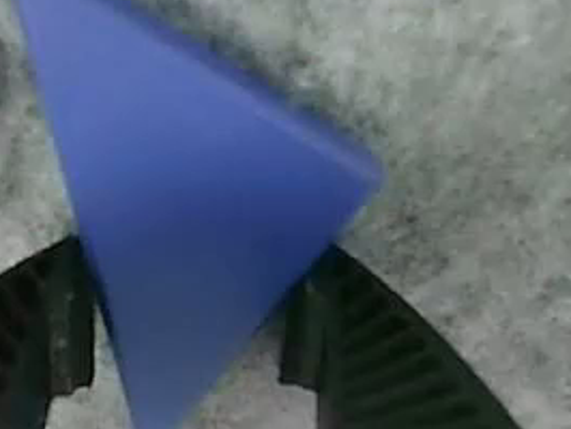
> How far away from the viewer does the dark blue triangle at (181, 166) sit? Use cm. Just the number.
10.1
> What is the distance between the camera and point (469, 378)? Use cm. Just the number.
10.3
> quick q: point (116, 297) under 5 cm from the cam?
no
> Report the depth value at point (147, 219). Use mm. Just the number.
105
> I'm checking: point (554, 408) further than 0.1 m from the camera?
yes
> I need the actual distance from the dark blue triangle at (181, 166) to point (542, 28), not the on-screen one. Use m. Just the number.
0.043
